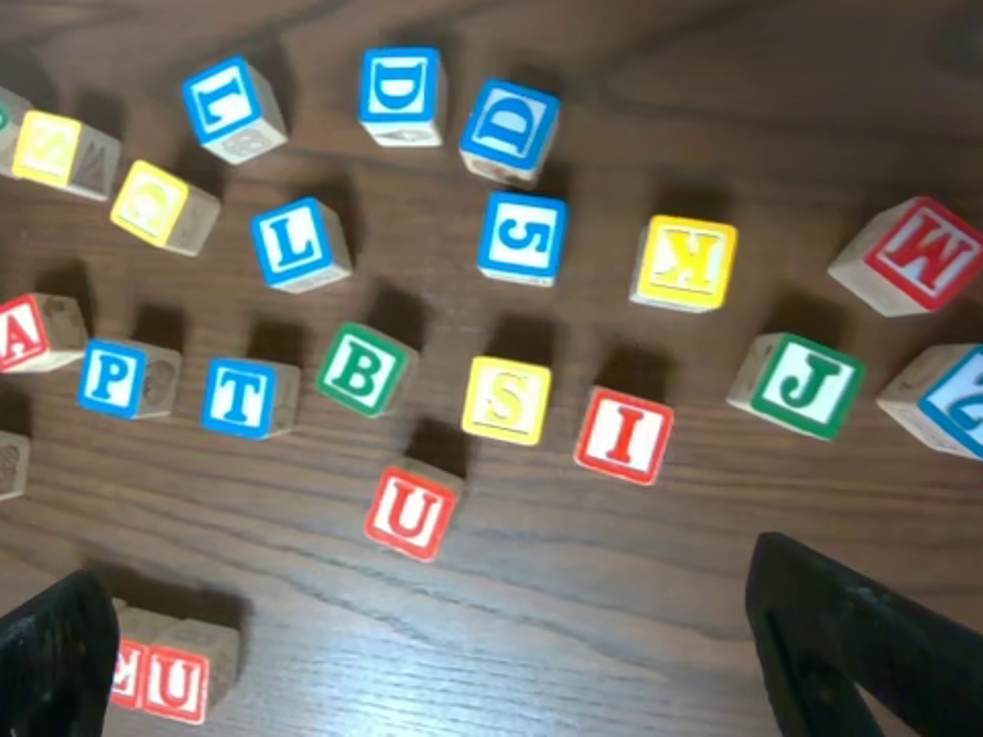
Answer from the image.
### If the arm is centered on the yellow block at <508, 385> and needs to be centered on the yellow-edged block at <687, 263>, does it move right or left in the camera view?
right

### Between the yellow-edged block at <687, 263> and the image centre, which has the larger pixel x-coordinate, the object or the centre?
the object

